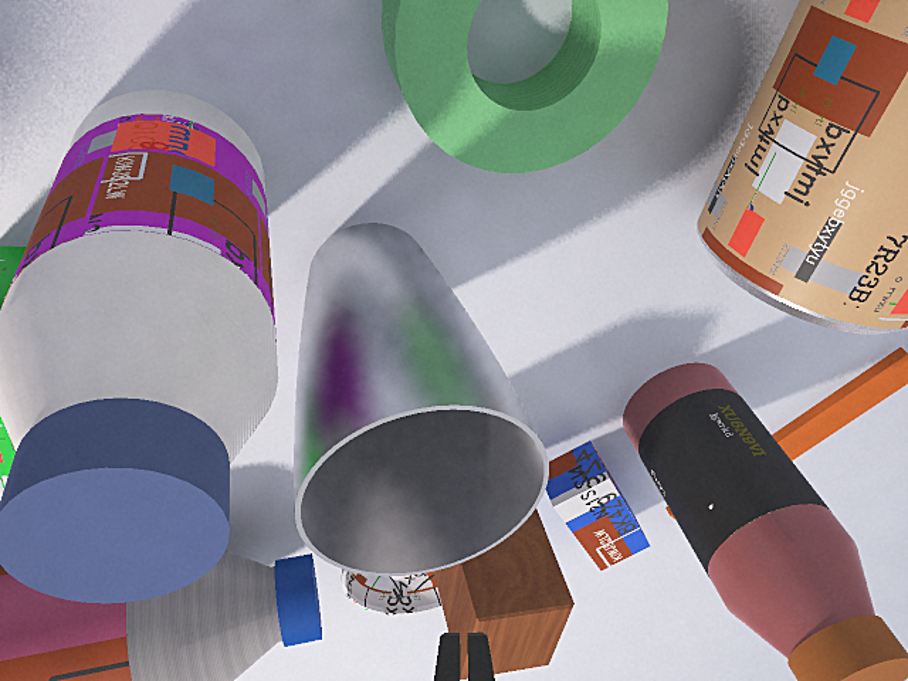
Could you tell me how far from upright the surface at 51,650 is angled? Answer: 33°.
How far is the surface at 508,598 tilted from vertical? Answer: 0°.
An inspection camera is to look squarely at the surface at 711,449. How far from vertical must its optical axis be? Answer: 90°.
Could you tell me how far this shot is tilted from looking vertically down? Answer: 41°.
